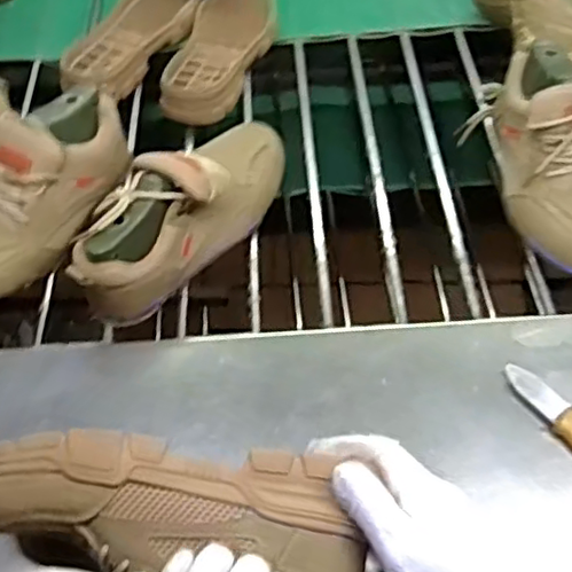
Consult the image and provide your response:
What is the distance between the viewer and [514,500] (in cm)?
54.8

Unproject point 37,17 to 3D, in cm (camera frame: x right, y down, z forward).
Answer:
(-34.9, -37.7, 98.6)

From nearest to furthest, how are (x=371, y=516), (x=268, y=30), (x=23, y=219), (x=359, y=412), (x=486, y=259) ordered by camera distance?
(x=371, y=516) → (x=359, y=412) → (x=23, y=219) → (x=268, y=30) → (x=486, y=259)

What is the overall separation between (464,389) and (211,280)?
1.662ft

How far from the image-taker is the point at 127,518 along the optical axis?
0.457 metres

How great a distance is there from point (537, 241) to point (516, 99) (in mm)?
165

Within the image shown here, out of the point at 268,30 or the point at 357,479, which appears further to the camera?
the point at 268,30

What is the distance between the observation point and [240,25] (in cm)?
92.4

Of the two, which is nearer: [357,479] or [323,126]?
[357,479]

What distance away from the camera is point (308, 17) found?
3.154ft

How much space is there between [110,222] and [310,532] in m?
0.313

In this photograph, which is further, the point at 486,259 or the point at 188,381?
the point at 486,259

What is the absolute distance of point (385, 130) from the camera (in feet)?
4.197

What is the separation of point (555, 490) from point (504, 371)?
0.099 metres

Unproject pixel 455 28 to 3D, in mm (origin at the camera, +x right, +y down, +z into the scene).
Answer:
(216, -330, 937)

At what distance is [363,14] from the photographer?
954mm

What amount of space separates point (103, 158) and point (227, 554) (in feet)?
1.497

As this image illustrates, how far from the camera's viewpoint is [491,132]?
2.709 feet

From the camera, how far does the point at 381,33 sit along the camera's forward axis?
946 mm

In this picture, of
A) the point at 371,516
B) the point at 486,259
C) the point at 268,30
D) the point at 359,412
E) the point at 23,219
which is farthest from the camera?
the point at 486,259

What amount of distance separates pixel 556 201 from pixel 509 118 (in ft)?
0.434

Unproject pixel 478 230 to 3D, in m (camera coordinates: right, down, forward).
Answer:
(0.306, -0.088, 1.175)

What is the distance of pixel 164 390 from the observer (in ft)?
1.984
